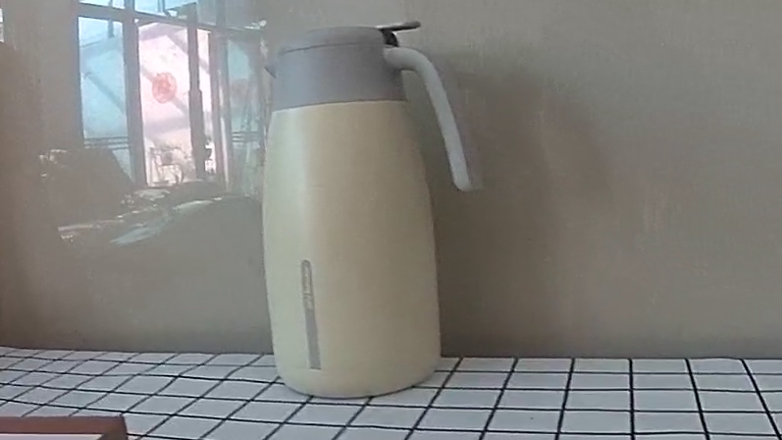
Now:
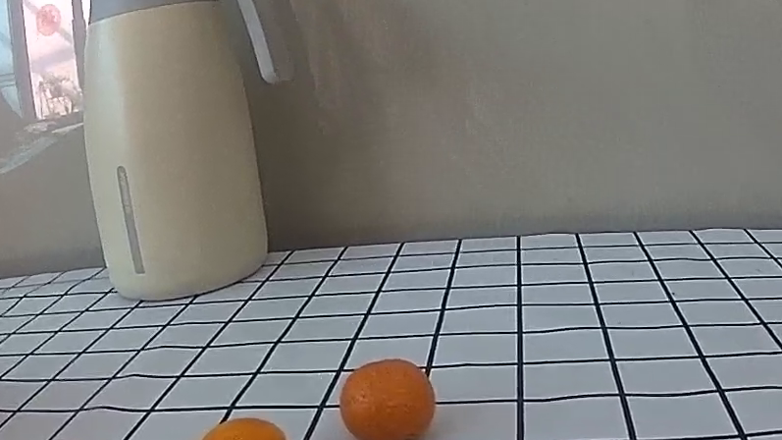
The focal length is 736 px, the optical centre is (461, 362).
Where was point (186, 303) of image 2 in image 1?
[363, 404]
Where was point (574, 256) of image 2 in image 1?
[745, 383]
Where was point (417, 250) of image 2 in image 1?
[591, 368]
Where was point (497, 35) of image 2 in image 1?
[675, 157]
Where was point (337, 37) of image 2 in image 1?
[517, 147]
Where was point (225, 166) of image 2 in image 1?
[410, 270]
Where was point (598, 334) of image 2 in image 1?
out of view
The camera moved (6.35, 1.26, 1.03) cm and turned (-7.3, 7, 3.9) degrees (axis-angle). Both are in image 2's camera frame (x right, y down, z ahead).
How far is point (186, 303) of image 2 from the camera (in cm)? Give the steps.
In image 1: (363, 404)
Lens distortion: too large to triangulate
Depth ~ 50.3 cm
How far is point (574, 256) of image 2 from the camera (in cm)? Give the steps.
In image 1: (745, 383)
Lens distortion: too large to triangulate
Depth ~ 53.1 cm
